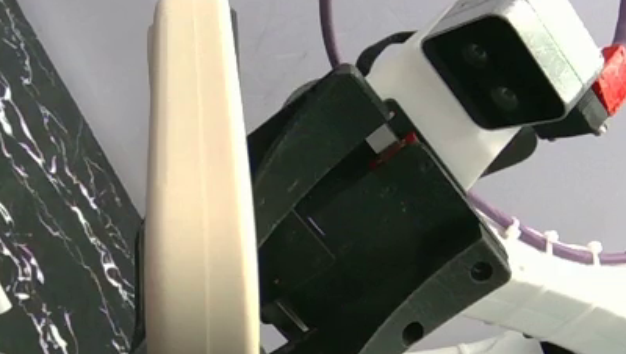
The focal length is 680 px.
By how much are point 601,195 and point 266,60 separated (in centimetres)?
38.1

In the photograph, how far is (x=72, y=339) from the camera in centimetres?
52.0

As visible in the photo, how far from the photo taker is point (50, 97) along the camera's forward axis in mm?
641

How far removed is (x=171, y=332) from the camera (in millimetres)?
73

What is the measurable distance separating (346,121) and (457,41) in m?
0.045

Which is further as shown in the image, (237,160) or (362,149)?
(362,149)

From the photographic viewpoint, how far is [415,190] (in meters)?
0.241

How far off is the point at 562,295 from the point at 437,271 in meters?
0.223

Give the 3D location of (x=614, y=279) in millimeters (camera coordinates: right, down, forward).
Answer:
(194, 68, 464)

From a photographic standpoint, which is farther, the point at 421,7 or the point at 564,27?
the point at 421,7

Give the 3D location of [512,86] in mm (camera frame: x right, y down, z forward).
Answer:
(62, -28, 231)

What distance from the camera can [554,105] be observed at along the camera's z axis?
0.224 m

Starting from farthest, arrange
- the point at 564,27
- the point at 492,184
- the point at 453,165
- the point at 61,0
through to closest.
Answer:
the point at 492,184
the point at 61,0
the point at 453,165
the point at 564,27

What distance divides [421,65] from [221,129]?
171mm

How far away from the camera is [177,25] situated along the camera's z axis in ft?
0.333

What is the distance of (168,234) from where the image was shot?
77 millimetres

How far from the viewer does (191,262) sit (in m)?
0.075

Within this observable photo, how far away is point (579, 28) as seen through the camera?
22.5cm

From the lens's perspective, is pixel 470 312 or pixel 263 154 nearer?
pixel 263 154

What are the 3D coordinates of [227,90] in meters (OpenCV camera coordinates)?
(-0.012, -0.011, 0.092)

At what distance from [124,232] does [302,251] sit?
47.9cm

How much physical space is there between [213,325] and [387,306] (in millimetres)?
170

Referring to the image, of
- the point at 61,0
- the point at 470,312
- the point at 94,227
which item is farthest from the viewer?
the point at 61,0
